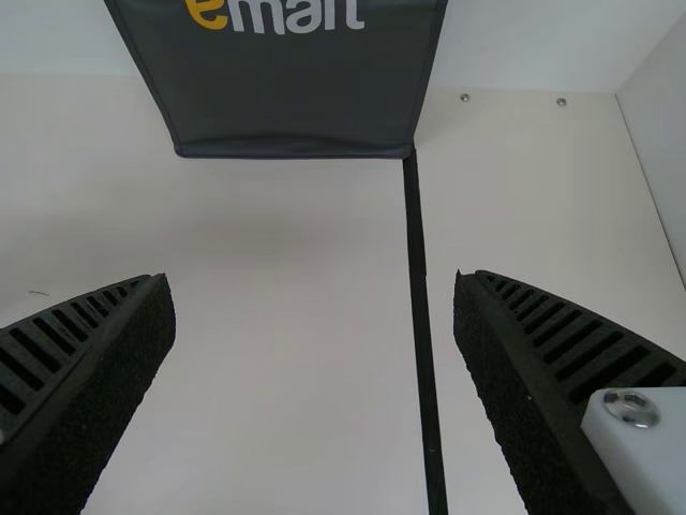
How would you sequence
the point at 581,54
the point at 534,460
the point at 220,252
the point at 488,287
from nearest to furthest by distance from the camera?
the point at 534,460 → the point at 488,287 → the point at 220,252 → the point at 581,54

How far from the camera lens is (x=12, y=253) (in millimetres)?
459

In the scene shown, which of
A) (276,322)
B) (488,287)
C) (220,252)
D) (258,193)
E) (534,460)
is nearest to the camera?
(534,460)

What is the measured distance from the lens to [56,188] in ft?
1.634

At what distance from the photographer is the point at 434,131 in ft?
1.841

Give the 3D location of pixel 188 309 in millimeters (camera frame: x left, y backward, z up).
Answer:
(163, -440, -55)

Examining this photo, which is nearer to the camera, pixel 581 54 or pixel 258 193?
pixel 258 193

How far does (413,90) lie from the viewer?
1.449ft

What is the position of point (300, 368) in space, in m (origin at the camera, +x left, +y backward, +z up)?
(0.043, -0.420, -0.111)

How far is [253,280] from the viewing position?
0.458 meters

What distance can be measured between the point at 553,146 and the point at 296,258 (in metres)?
0.376

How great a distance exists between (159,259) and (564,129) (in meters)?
0.549

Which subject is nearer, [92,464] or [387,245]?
[92,464]

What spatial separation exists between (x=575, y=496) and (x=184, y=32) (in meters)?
0.420

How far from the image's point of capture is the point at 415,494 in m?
0.377

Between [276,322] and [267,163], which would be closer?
[276,322]

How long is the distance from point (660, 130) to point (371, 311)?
0.433 metres

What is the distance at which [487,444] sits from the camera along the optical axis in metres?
0.398

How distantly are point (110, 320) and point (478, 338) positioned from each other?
8.2 cm

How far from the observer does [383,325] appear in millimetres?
443

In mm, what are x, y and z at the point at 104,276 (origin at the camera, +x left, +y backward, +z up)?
(259, -452, -21)

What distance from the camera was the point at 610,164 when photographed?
0.553m

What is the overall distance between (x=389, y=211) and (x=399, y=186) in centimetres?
4.0
